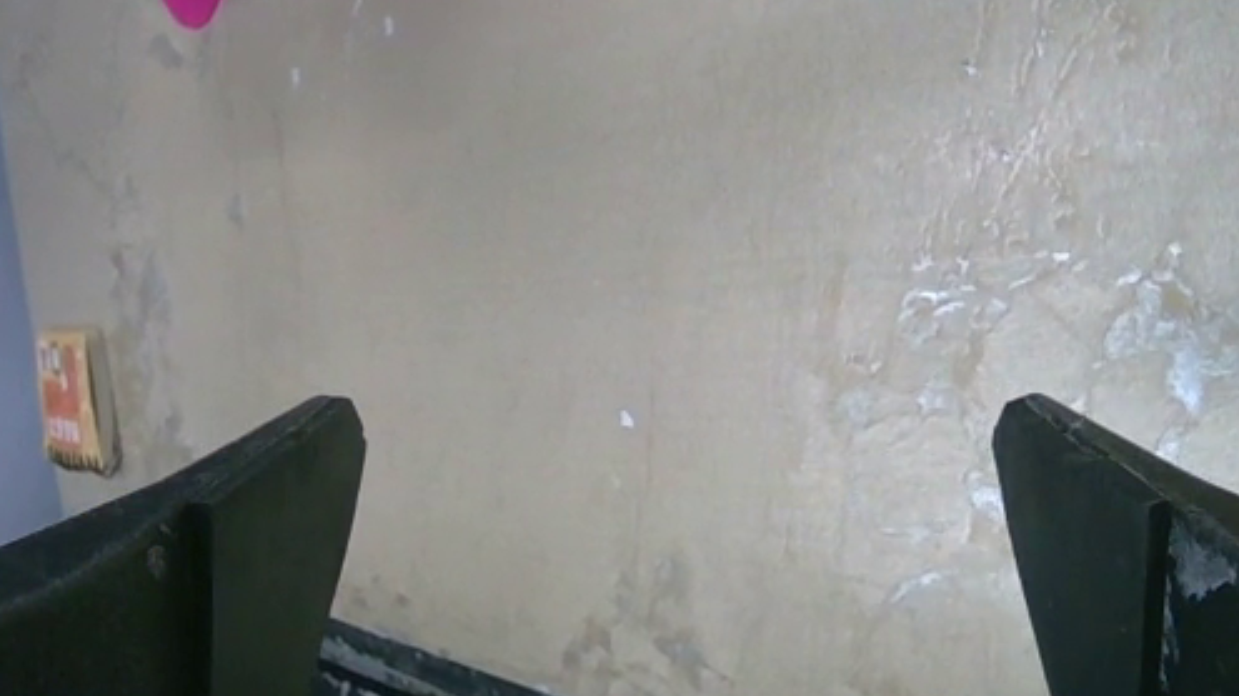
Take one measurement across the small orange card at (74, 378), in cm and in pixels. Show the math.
Physical size ≈ 8.5 cm
Endpoints: (69, 328), (84, 470)
Apparent size = √((84 − 69)² + (470 − 328)²) = 143 px
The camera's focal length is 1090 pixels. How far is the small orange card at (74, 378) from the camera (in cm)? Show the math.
Depth = focal length × physical size / apparent size = 1090 × 8.5 / 143 = 64.8 cm
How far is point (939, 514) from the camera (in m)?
0.247
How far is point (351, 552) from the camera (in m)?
0.446
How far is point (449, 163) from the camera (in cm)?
36.0
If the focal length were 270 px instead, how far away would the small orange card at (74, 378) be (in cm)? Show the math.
Depth = focal length × physical size / apparent size = 270 × 8.5 / 143 = 16.0 cm
